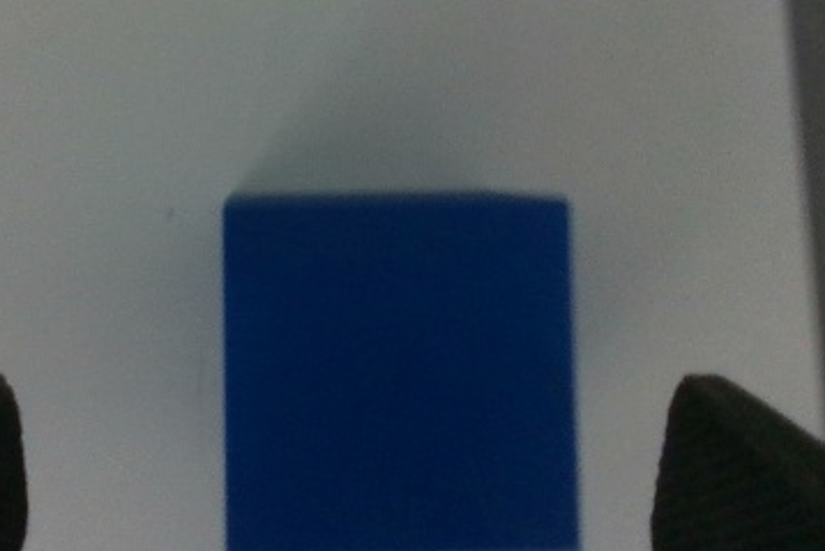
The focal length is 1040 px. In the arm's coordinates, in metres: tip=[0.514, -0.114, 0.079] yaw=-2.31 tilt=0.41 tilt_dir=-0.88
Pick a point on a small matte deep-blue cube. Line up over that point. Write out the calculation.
Small matte deep-blue cube: pixel (399, 291)
Spot straight below the gripper: (317, 434)
Gap right in the image ≈ 0.011 m
Gap up in the image ≈ 0.019 m
Image right, in the arm's axes = (cos(yaw), sin(yaw)) = (cos(-2.31), sin(-2.31)) = (-0.674, -0.739)
Image up, in the arm's axes = (-sin(yaw), cos(yaw)) = (0.739, -0.674)
Move = gap right × image right + gap up × image up = 0.011 × (-0.674, -0.739) + 0.019 × (0.739, -0.674) = (0.007, -0.021) m
New position = tip + move = (0.514, -0.114) + (0.007, -0.021) = (0.521, -0.135) m
Distance to move = √(0.007² + (-0.021)²) = 0.022 m
Lined up before the move (within 0.02 m)? 0.022 ≥ 0.02, so no
